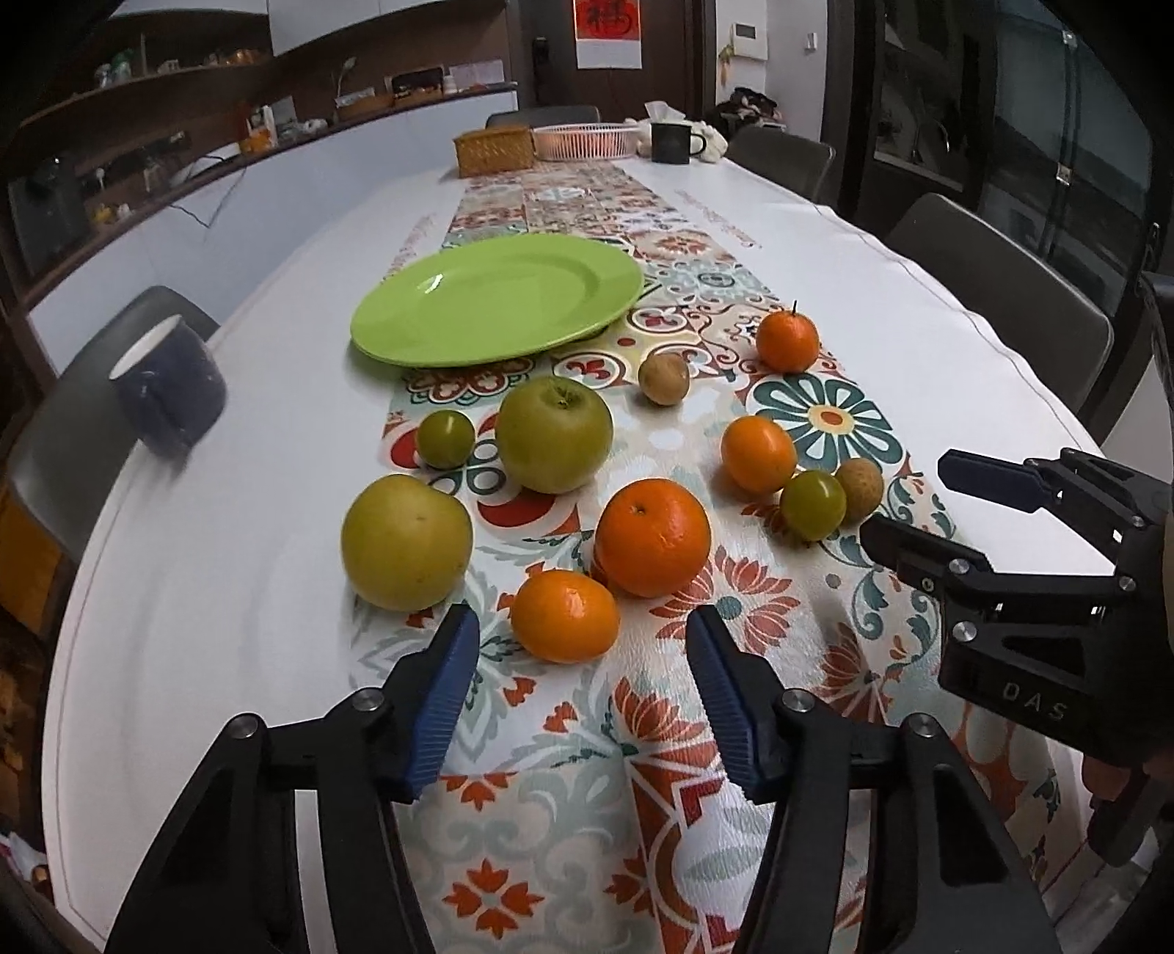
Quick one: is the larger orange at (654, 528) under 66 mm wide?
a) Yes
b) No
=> a
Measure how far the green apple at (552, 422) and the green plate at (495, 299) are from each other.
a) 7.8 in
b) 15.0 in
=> a
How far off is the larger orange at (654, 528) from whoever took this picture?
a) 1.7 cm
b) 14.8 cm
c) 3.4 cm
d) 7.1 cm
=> b
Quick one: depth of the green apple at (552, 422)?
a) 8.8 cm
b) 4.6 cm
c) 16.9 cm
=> c
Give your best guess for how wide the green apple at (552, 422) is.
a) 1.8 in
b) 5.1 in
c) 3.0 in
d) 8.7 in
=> a
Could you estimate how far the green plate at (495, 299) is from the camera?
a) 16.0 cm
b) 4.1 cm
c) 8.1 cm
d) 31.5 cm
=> d
